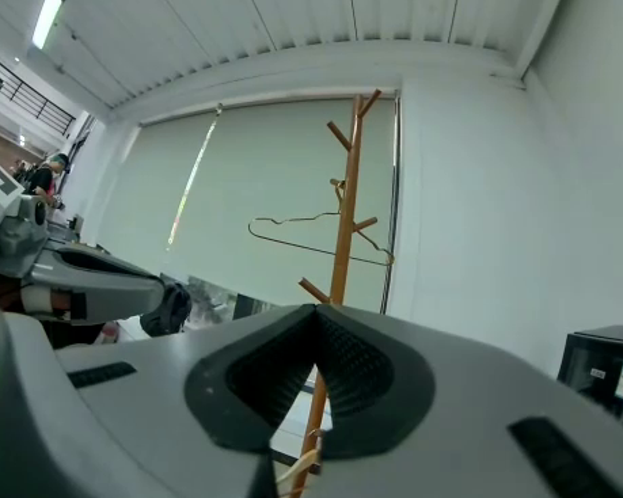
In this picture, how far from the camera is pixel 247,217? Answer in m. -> 1.4
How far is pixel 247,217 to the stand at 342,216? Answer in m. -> 1.1
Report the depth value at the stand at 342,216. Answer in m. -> 0.5
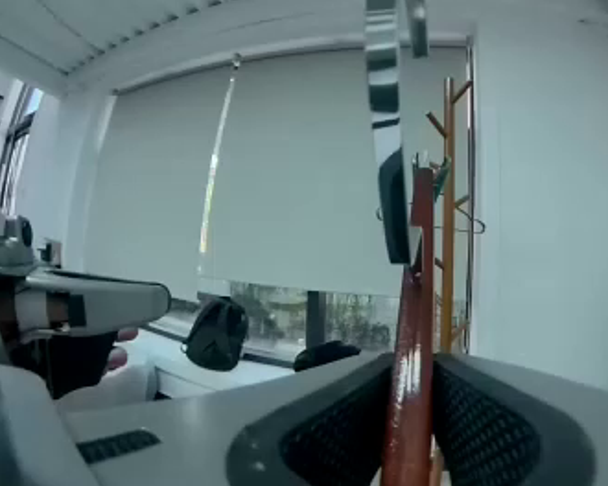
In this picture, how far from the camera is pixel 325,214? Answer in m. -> 1.7
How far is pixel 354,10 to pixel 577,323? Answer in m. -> 2.3
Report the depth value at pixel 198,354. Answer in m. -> 1.8
